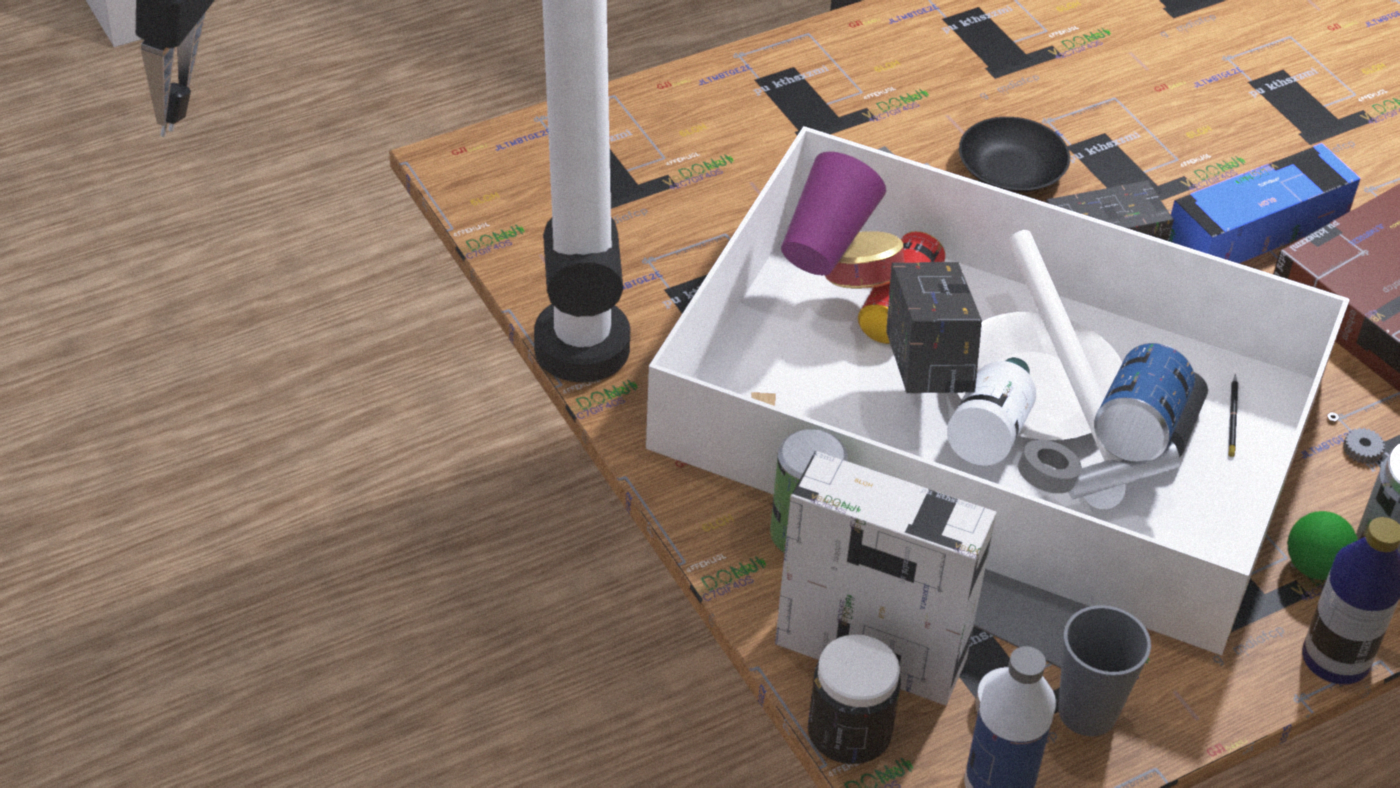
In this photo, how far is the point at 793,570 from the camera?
7.047 ft

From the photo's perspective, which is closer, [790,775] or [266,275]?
[790,775]

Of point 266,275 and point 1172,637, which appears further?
point 266,275

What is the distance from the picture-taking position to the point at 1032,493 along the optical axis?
2.374m

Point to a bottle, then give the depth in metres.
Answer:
[1012,725], 2.025 metres

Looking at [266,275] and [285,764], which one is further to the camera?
[266,275]

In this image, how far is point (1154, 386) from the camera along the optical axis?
7.516ft

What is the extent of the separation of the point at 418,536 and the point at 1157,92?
1204 millimetres

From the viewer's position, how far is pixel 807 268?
96.73 inches

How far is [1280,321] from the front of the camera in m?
2.468

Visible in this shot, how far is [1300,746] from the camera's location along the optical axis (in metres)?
3.147

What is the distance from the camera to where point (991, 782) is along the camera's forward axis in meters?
2.090

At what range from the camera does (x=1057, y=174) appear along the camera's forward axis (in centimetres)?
268.6

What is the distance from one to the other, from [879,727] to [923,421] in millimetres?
429

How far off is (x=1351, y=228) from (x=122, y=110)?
7.086ft

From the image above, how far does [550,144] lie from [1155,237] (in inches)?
27.57

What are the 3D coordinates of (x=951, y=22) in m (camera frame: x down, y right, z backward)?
(-0.453, 0.307, -2.897)

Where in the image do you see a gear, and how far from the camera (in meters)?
(1366, 440), 2.435 meters

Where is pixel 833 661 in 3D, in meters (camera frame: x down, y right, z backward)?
(0.236, 0.118, -2.097)
